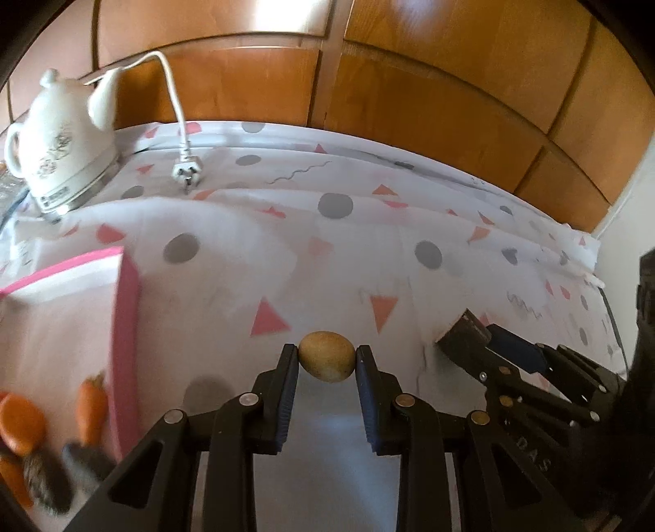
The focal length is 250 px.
- pixel (x=321, y=219) observed depth: 215 millimeters
- Euclidean pixel (x=290, y=311)–pixel (x=308, y=186): 145 millimeters
- closest between pixel (x=345, y=448) and pixel (x=428, y=247): Pixel (x=345, y=448)
- pixel (x=450, y=152) / pixel (x=363, y=457) distance: 397 millimeters
- measured distance pixel (x=321, y=219) to pixel (x=428, y=247): 106 millimeters
- camera range to pixel (x=363, y=457): 115 millimeters
- depth reading for pixel (x=450, y=152): 313 millimeters
- camera depth of pixel (x=290, y=311): 162 millimeters
